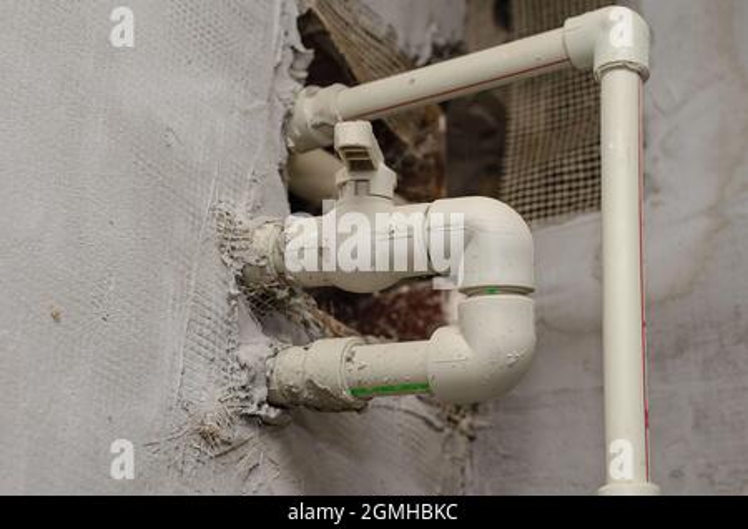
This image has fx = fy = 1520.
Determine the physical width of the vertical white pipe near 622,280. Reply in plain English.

Approximately 1.7 centimeters.

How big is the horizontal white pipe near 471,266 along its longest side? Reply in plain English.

Probably 13.1 centimeters.

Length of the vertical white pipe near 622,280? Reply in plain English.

I'd say 19.2 centimeters.

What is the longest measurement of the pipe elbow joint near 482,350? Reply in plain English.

Approximately 6.4 centimeters.

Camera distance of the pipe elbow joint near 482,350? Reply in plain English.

72.1 centimeters from the camera.

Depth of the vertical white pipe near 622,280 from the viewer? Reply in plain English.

Roughly 69.1 centimeters from the viewpoint.

